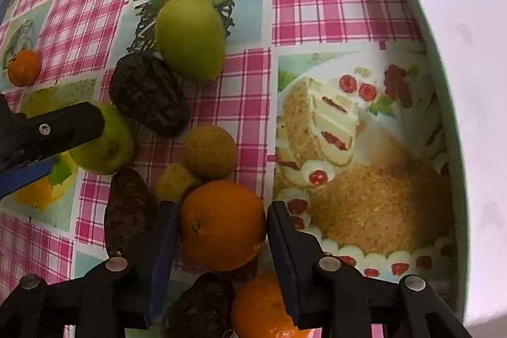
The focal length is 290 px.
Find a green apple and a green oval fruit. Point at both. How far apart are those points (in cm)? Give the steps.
Green apple: pixel (104, 154), depth ≈ 14.6 cm
Green oval fruit: pixel (189, 32), depth ≈ 13.8 cm
Difference in the image plane ≈ 7.6 cm
Depth difference = 14.6 - 13.8 = 0.8 cm
Distance = √(difference in the image plane² + depth difference²) = √(7.6² + 0.8²) = 7.6 cm
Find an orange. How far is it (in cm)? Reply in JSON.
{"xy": [223, 232], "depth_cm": 10.0}
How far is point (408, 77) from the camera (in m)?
0.123
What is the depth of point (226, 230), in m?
0.100
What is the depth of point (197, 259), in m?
0.108
